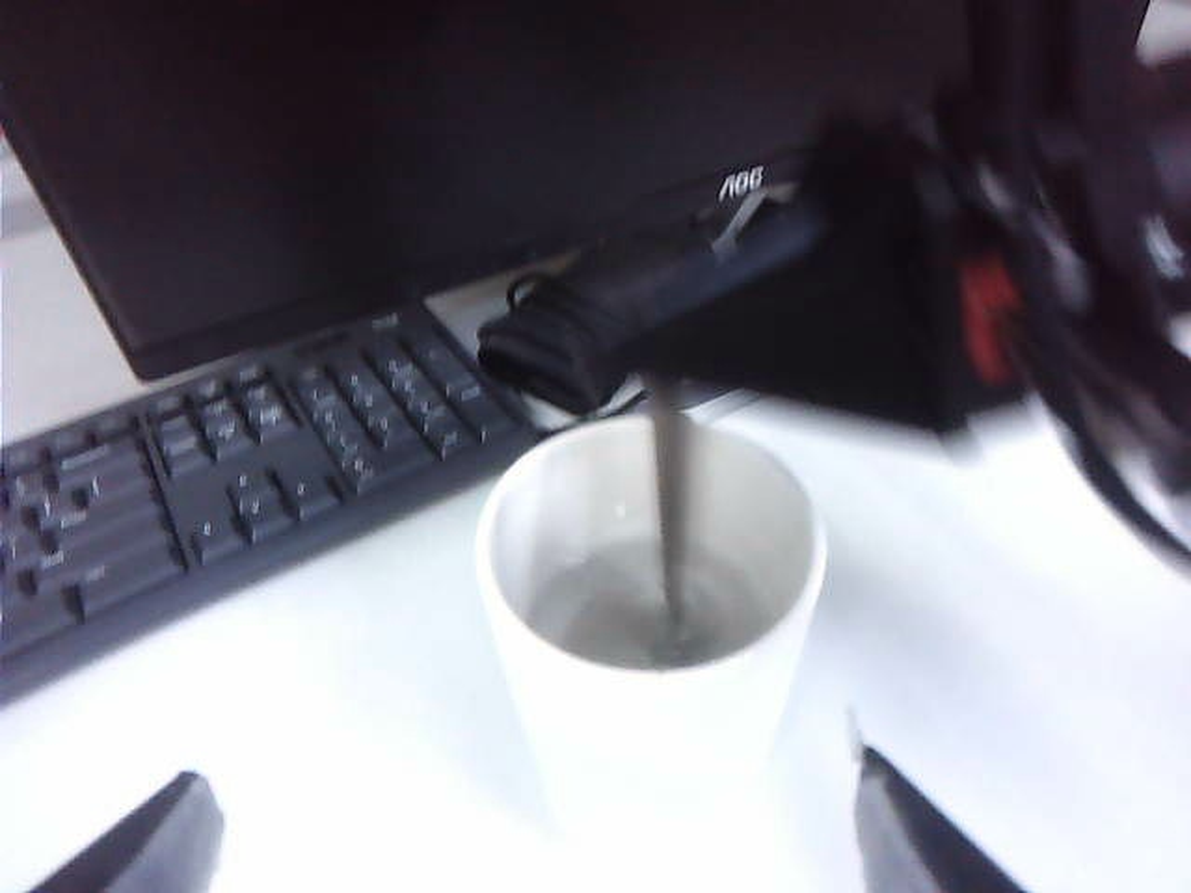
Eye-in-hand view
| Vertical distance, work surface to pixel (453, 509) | 0.0 centimeters |
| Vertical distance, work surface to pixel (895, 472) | 0.0 centimeters |
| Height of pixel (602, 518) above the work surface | 9.2 centimeters |
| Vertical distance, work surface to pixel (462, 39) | 17.8 centimeters |
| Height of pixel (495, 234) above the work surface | 10.0 centimeters |
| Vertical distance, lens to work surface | 27.9 centimeters |
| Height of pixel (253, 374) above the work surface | 2.3 centimeters |
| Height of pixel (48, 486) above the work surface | 2.2 centimeters |
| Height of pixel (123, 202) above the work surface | 15.0 centimeters |
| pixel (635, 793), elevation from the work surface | 6.6 centimeters |
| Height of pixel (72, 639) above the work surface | 1.9 centimeters |
